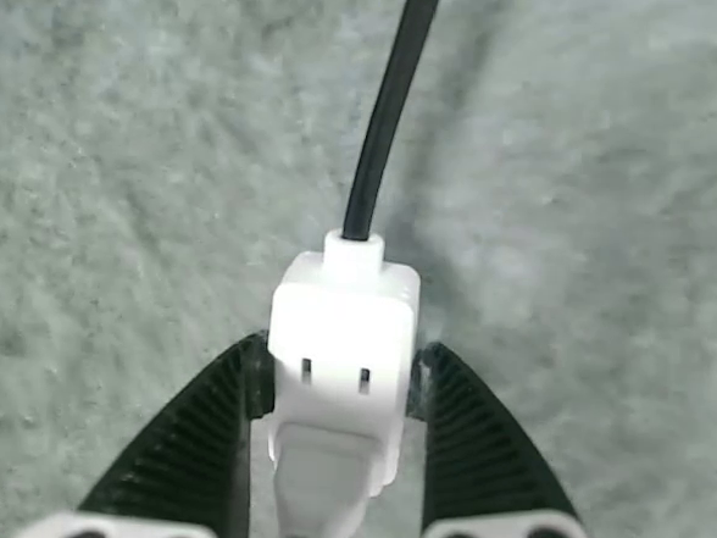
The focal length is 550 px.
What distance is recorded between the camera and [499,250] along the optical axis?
14.1 centimetres

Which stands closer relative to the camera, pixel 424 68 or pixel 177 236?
pixel 424 68

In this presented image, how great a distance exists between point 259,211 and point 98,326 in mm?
59

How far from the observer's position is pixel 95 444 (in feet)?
0.572

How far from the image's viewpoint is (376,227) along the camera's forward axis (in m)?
0.139

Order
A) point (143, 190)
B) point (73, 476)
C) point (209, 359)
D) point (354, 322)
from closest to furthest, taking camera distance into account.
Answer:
point (354, 322), point (143, 190), point (209, 359), point (73, 476)

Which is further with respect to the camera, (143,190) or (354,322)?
(143,190)

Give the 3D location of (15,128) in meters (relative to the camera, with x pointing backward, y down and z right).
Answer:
(-0.130, -0.033, -0.080)

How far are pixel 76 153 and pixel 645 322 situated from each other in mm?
152

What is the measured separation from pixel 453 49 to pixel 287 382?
8.1 cm

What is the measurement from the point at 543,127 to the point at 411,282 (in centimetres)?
4.7

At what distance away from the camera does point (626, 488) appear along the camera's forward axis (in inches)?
7.02

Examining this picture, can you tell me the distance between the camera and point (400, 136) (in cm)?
12.8

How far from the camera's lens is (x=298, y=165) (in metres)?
0.132

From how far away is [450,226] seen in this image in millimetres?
138

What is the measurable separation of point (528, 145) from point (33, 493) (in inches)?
7.43

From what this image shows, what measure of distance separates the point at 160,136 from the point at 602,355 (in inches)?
5.14

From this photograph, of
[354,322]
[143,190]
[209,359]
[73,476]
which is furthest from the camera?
[73,476]

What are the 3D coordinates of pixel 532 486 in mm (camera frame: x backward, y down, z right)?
(-84, 33, 27)

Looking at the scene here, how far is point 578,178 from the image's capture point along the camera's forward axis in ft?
0.431

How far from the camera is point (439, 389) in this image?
0.113 m

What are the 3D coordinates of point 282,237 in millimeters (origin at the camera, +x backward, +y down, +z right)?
(-141, -8, -20)

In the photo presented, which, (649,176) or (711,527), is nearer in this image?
(649,176)
